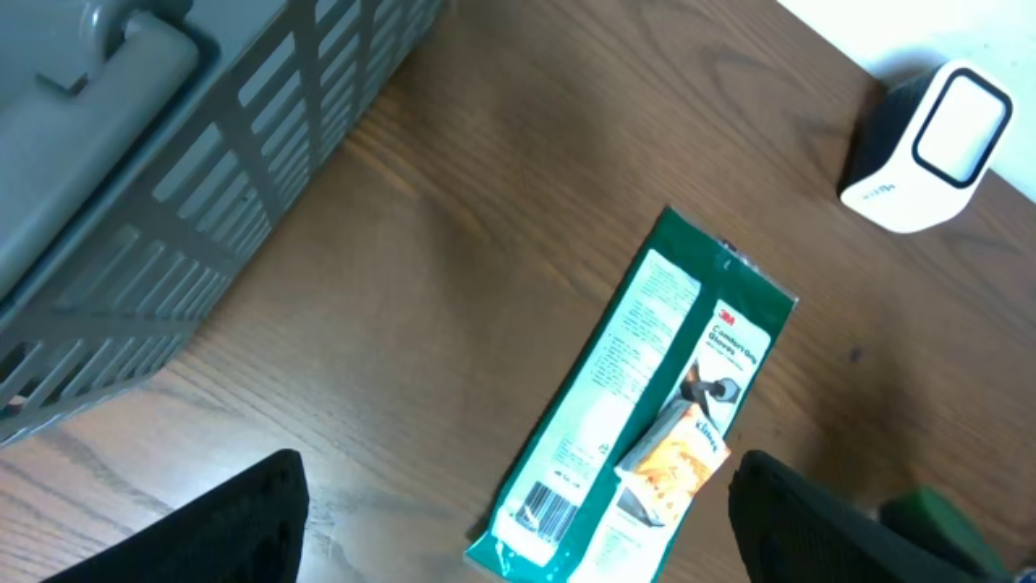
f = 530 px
Q1. Between the barcode and the green packet, which is further from where the shot was taken?
A1. the green packet

Q2. Set the gripper width for the barcode: how wide is it in inches?
A2. 1.4 inches

